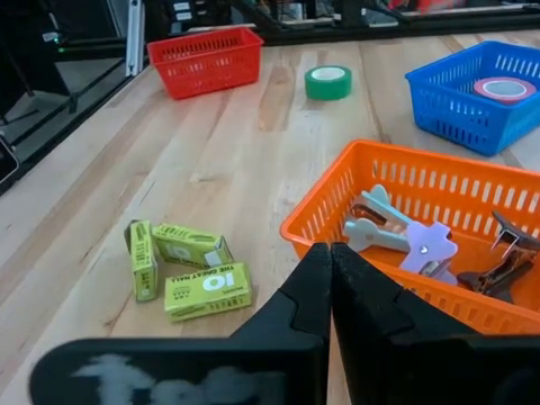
[INFO] the point at column 60, row 194 vs the point at column 335, row 164 closest: the point at column 335, row 164
[INFO] the point at column 15, row 99 vs the point at column 462, row 223 closest: the point at column 462, row 223
[INFO] the point at column 278, row 209 vs the orange basket at column 456, row 185 closest: the orange basket at column 456, row 185
[INFO] the point at column 414, row 126 vs the point at column 331, row 228 closest: the point at column 331, row 228
[INFO] est. distance the point at column 331, row 228 to the orange basket at column 456, row 185: 0.09 meters
